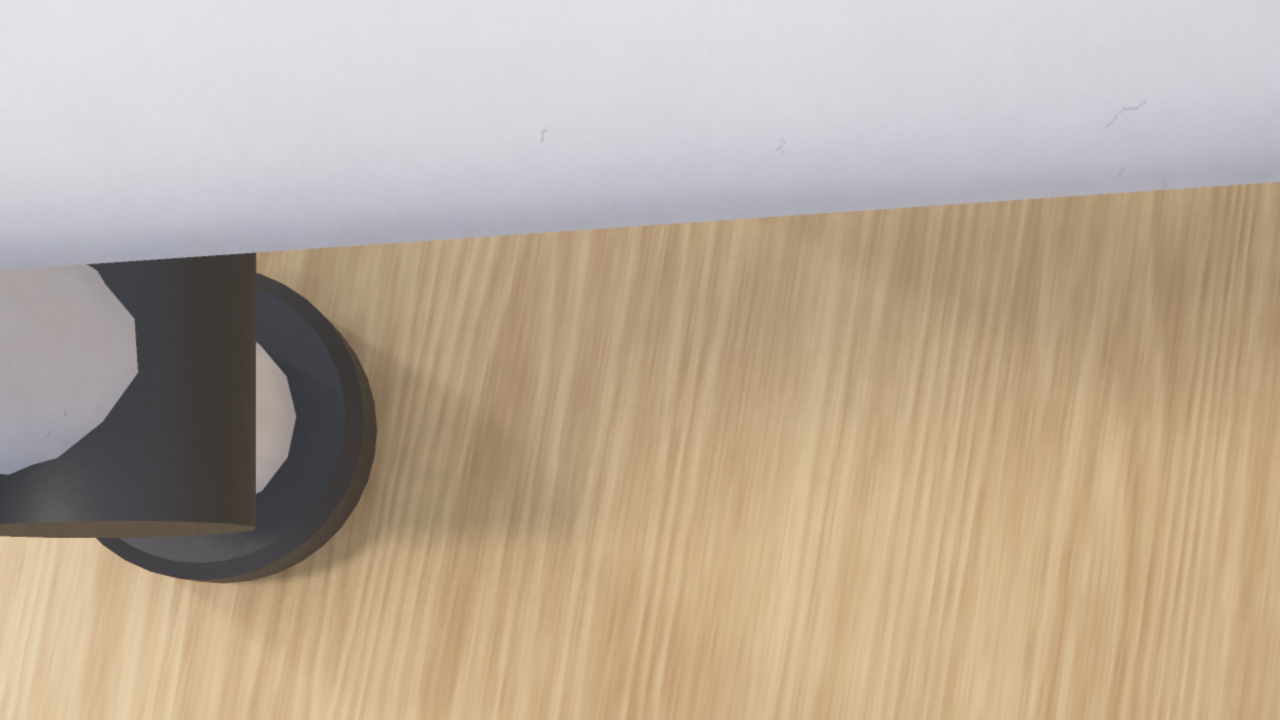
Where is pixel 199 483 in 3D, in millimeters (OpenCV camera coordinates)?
(-83, 23, 415)

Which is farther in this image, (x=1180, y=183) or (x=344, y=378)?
(x=344, y=378)

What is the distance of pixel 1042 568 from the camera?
0.56 meters

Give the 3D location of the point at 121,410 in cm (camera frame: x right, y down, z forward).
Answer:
(-9.6, 0.9, 40.7)

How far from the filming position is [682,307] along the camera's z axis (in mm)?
569

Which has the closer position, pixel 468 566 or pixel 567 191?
pixel 567 191

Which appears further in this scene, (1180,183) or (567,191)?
(1180,183)

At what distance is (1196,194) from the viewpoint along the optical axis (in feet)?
1.88

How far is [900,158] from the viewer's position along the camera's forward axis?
0.887 ft

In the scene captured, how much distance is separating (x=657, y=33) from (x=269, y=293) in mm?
294

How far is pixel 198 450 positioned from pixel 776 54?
0.19 meters

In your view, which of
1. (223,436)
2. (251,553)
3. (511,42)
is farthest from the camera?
(251,553)

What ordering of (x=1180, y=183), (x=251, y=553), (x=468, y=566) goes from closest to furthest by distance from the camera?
1. (x=1180, y=183)
2. (x=251, y=553)
3. (x=468, y=566)

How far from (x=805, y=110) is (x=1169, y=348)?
0.33 m

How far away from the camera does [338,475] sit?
1.738ft

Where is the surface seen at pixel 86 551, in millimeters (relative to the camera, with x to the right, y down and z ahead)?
(-141, 49, 561)

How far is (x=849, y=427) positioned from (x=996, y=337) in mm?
45

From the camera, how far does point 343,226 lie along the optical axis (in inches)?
10.31

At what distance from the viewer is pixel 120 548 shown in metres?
0.53

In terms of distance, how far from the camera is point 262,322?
0.53 m

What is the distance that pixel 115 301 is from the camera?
1.341 ft

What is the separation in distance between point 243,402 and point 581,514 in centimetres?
15.1

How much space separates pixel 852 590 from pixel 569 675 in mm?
75
